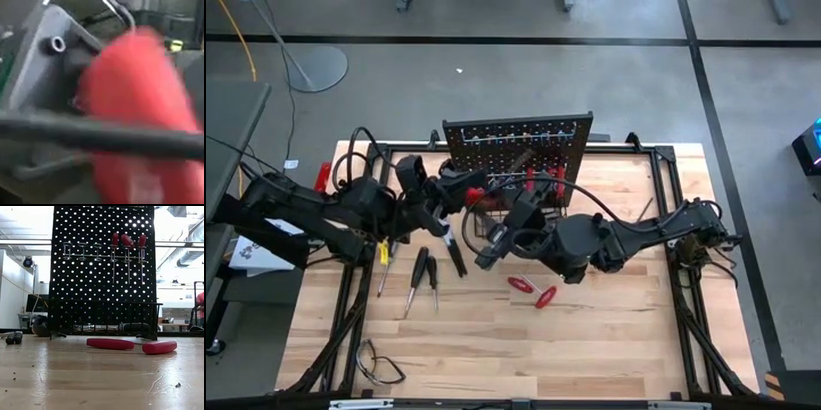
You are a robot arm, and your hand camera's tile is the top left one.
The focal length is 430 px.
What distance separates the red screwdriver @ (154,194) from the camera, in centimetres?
Depth: 8 cm.

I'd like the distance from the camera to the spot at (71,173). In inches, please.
That's 4 in.

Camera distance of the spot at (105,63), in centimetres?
Looks like 8 cm.

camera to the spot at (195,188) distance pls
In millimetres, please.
The depth is 78 mm.

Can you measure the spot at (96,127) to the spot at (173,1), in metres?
They're about 4.08 m apart.

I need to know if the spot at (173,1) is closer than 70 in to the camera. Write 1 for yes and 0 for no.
0

